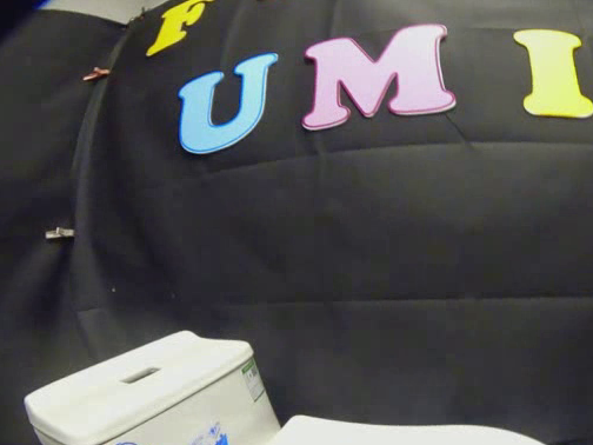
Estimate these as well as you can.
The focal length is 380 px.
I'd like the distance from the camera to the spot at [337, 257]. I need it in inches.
36.5 inches
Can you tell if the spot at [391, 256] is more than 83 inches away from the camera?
nope
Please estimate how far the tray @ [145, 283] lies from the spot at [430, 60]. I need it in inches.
No tray in view, so I can't say.
